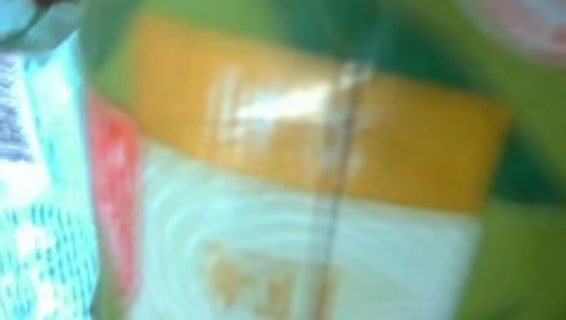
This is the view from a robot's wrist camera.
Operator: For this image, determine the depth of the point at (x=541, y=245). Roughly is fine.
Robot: Approximately 6 centimeters.
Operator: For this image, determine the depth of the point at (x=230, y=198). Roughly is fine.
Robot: Approximately 6 centimeters.
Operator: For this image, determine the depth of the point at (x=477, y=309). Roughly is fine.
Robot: Approximately 6 centimeters.
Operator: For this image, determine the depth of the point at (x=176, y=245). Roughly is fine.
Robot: Approximately 6 centimeters.
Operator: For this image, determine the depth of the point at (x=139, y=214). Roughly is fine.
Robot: Approximately 7 centimeters.
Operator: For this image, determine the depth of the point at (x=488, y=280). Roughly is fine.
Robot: Approximately 6 centimeters.
